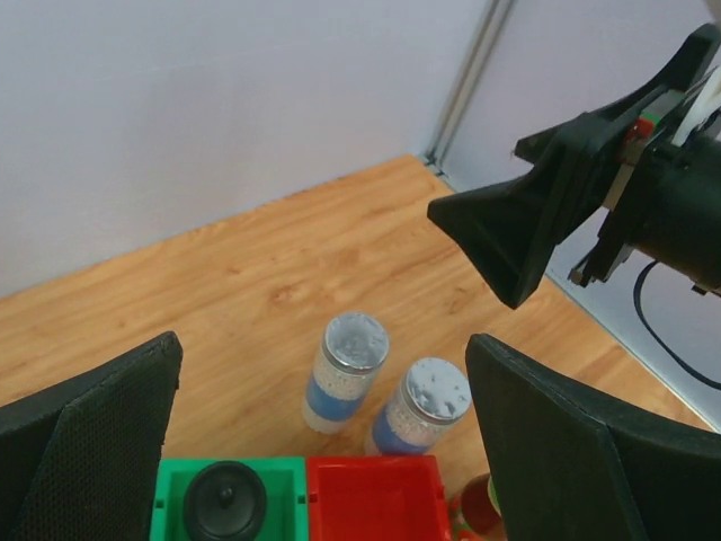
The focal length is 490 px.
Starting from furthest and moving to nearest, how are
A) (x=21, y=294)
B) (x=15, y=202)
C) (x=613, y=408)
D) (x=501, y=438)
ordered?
1. (x=21, y=294)
2. (x=15, y=202)
3. (x=501, y=438)
4. (x=613, y=408)

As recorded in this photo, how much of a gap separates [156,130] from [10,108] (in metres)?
0.14

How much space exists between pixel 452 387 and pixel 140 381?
0.34m

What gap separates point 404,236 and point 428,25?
289 millimetres

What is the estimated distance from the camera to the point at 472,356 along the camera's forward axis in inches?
5.78

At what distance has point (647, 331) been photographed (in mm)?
737

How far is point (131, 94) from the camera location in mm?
458

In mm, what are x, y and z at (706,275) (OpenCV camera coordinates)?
(145, 2, 213)

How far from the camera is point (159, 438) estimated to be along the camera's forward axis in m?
0.12

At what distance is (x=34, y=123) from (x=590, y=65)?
25.99 inches

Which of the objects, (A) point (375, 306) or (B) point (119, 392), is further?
(A) point (375, 306)

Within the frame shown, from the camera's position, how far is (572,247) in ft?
2.56

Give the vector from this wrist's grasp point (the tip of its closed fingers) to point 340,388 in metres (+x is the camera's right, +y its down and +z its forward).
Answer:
(-0.007, 0.085, 0.284)

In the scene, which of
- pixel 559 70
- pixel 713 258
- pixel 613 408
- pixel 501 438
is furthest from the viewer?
pixel 559 70

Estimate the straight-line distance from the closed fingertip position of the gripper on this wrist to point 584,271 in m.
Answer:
0.16

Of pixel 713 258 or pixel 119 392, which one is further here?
pixel 713 258

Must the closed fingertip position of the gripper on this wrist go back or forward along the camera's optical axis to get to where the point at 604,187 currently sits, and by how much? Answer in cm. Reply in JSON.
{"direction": "forward", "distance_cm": 6.7}

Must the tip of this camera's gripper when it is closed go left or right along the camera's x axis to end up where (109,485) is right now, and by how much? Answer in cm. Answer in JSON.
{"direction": "left", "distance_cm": 4.0}

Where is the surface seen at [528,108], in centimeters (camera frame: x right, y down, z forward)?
(25.1, -24.3, 75.0)

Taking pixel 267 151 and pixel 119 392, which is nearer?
pixel 119 392

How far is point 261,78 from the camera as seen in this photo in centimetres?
54.7

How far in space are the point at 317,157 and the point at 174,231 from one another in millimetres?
231

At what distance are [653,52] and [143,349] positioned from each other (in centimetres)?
69.2

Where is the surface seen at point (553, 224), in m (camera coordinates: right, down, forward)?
(0.080, -0.019, 0.209)

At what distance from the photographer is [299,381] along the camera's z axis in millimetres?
544

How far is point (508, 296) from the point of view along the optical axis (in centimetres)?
25.9

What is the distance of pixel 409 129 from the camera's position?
813 mm
